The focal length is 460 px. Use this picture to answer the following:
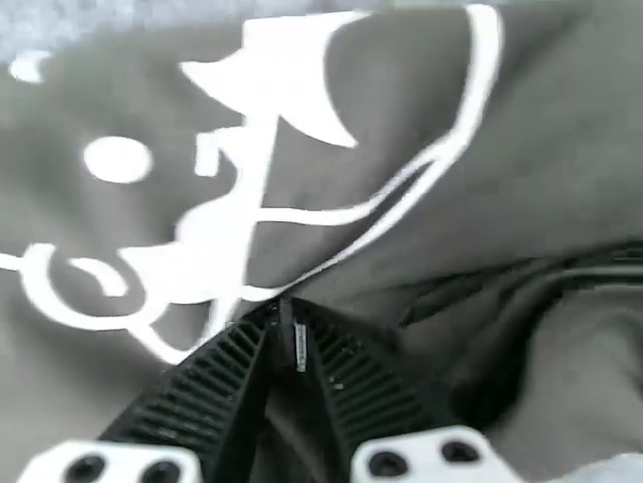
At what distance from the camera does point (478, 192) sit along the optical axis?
0.12m

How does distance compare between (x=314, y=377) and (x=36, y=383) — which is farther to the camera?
(x=36, y=383)

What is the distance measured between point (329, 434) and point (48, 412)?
87 mm

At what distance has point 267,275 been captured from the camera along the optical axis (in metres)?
0.12

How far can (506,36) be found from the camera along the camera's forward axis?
10.7cm

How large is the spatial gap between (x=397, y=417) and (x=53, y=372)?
9.6 centimetres

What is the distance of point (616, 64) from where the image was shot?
11.0 cm

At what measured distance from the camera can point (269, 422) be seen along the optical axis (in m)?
0.13

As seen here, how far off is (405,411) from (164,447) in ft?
0.14

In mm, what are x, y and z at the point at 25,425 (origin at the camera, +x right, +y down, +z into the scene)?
(-78, 52, 126)

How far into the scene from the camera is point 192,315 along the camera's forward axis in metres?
0.12

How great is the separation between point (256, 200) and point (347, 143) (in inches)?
1.07

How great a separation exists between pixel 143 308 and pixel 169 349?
14 mm

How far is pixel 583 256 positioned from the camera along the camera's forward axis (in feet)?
0.40

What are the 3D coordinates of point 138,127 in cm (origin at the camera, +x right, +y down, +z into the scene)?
(-4.2, -2.7, 11.3)

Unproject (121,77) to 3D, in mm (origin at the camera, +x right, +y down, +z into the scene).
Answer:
(-45, -38, 109)

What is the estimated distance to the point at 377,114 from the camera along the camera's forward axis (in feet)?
0.36

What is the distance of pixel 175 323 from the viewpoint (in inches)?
4.95

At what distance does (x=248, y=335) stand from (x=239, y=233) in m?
0.03

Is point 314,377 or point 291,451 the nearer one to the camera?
point 314,377
